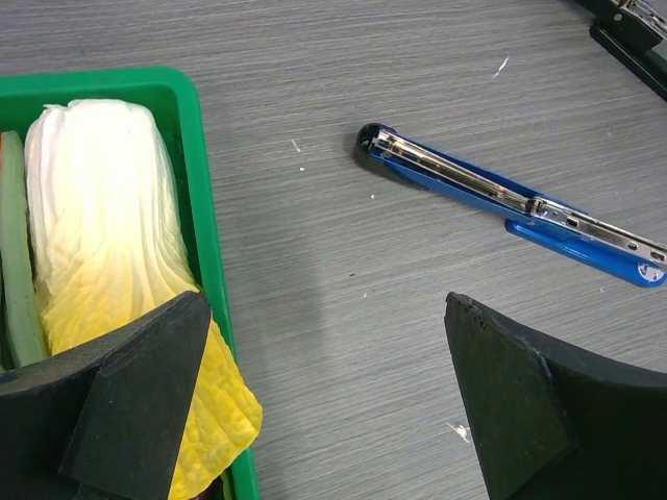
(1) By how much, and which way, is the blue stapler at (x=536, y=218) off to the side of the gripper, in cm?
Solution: 15.4 cm to the right
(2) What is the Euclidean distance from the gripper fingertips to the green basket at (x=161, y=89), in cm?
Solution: 16.0 cm
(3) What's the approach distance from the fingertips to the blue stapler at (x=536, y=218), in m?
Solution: 0.130 m
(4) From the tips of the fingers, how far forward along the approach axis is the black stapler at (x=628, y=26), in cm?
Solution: 28.1 cm
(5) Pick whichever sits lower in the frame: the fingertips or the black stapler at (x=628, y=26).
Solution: the fingertips
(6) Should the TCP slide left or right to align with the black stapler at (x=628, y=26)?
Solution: right
